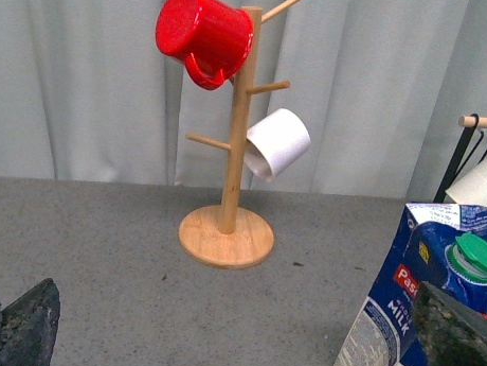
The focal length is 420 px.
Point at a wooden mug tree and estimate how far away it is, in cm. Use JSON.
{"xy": [222, 234], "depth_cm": 56.6}
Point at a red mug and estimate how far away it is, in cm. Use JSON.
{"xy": [201, 31], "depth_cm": 37.0}
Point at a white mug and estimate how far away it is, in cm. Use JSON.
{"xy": [280, 139], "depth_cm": 49.4}
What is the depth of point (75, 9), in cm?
55.0
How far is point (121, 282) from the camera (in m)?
0.50
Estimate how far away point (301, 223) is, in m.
0.62
